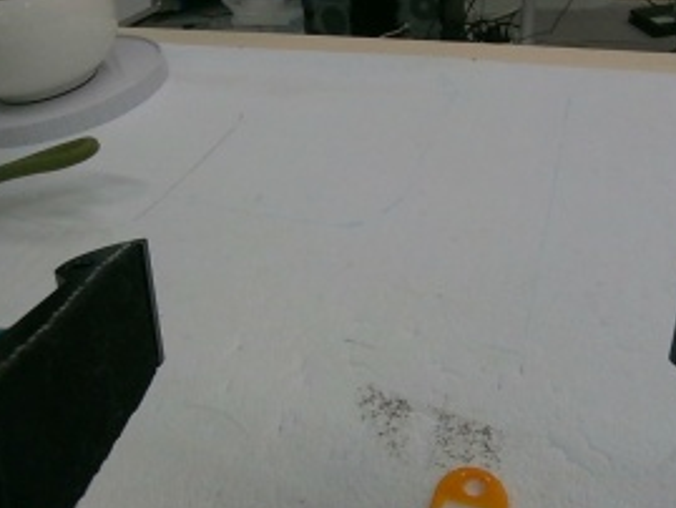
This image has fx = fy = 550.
> The point at [448, 416] and the point at [187, 192]: which is further from the camera?
The point at [187, 192].
> What's the distance to the point at [528, 406] from the camera position?
7.2 inches.
> How far back from the lens is the point at [282, 162]?
12.5 inches.
